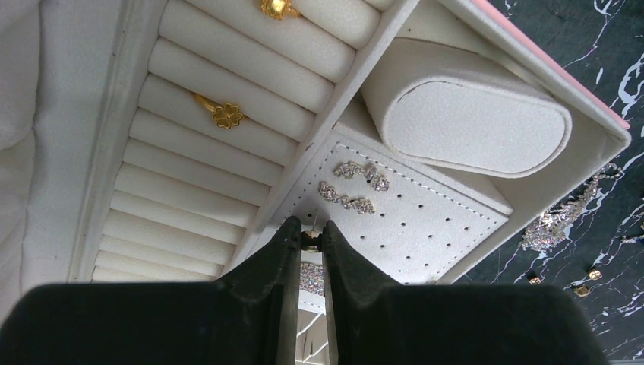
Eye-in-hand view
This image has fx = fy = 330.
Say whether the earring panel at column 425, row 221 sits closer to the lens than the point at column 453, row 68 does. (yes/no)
no
